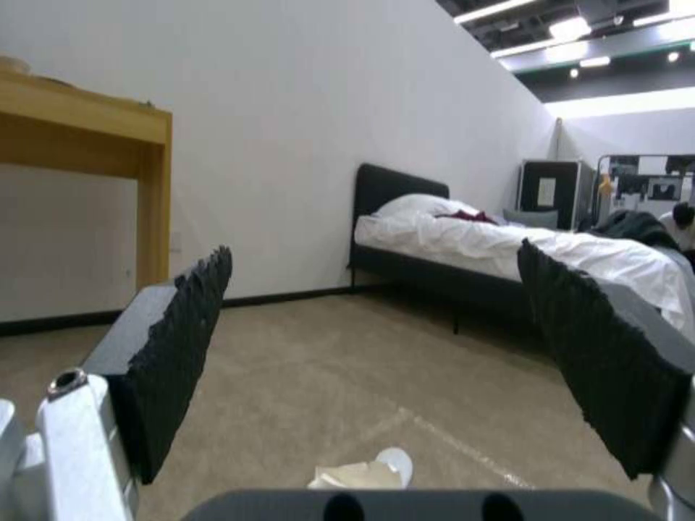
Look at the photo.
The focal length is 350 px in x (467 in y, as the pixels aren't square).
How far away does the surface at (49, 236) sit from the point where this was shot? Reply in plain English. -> Seen from the camera, the surface at (49, 236) lies at a depth of 158cm.
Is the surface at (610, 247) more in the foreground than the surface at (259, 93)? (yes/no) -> yes
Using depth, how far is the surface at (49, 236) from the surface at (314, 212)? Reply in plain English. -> Taking depth into account, the surface at (49, 236) and the surface at (314, 212) are 149cm apart.
